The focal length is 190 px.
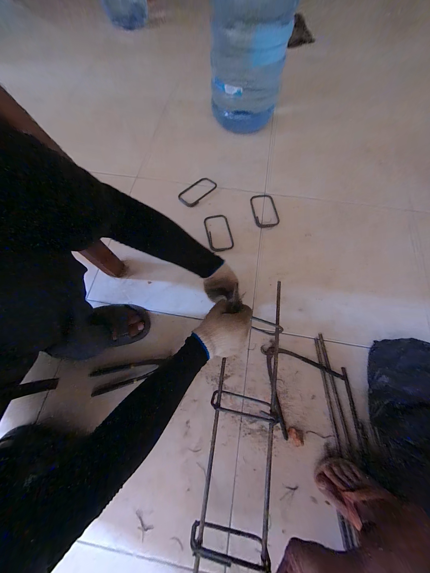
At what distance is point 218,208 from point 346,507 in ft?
2.685

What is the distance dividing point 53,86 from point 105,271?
129.6 cm

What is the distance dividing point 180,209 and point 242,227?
0.774ft

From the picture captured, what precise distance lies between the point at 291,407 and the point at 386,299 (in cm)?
42.0

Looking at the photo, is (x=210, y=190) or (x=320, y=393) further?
(x=210, y=190)

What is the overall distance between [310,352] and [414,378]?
8.56 inches

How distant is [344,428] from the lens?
1.447ft

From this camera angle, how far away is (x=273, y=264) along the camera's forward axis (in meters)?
0.600

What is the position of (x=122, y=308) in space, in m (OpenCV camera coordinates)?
(-0.257, 0.060, 0.517)

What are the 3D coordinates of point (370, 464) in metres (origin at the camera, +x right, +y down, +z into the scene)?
(0.332, 0.380, 0.396)

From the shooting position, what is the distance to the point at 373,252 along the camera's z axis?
60.4 centimetres

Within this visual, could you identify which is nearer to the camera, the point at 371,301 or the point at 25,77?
the point at 371,301

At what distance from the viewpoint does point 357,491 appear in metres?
0.376

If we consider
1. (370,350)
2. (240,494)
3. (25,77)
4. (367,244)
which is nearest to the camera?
(240,494)

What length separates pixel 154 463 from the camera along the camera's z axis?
0.439 meters

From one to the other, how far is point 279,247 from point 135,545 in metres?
0.804

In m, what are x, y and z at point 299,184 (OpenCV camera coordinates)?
(0.315, -0.384, 0.696)

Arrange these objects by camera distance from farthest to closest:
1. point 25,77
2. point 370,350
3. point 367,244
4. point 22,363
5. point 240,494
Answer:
point 25,77, point 367,244, point 370,350, point 240,494, point 22,363

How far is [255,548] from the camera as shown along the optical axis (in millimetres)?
376

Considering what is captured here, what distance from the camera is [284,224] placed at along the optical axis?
64.8cm

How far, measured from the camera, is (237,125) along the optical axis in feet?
2.618

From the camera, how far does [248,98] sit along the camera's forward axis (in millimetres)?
711

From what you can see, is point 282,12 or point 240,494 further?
point 282,12
